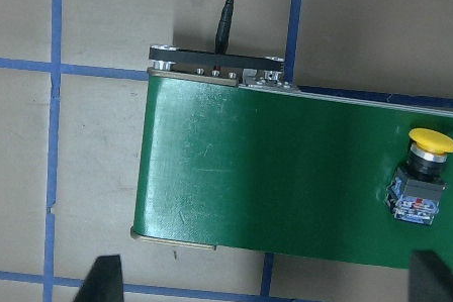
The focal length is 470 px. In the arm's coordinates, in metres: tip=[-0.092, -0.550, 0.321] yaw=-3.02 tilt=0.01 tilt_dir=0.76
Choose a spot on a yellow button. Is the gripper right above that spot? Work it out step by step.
Yellow button: at (430, 140)
Going straight down, the gripper lands at: (244, 125)
Offset right in the image ≈ 0.156 m
Offset up in the image ≈ -0.012 m
Image right, in the arm's axes = (cos(yaw), sin(yaw)) = (cos(-3.02), sin(-3.02)) = (-0.993, -0.121)
Image up, in the arm's axes = (-sin(yaw), cos(yaw)) = (0.121, -0.993)
Move = offset right × image right + offset up × image up = 0.156 × (-0.993, -0.121) + (-0.012) × (0.121, -0.993) = (-0.156, -0.007) m
New position = tip + move = (-0.092, -0.550) + (-0.156, -0.007) = (-0.248, -0.557) m
Length of the move = √((-0.156)² + (-0.007)²) = 0.156 m
Lined up (within 0.02 m)? 0.156 ≥ 0.02, so no
